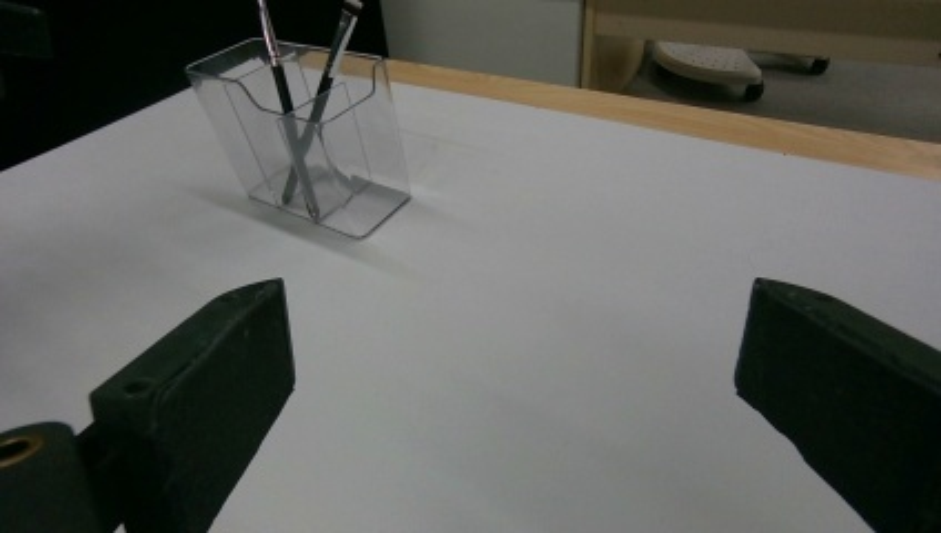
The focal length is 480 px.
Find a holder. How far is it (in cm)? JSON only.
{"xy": [318, 167], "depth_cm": 29.1}
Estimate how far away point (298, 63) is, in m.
0.324
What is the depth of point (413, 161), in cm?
39.3
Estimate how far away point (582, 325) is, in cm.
25.4
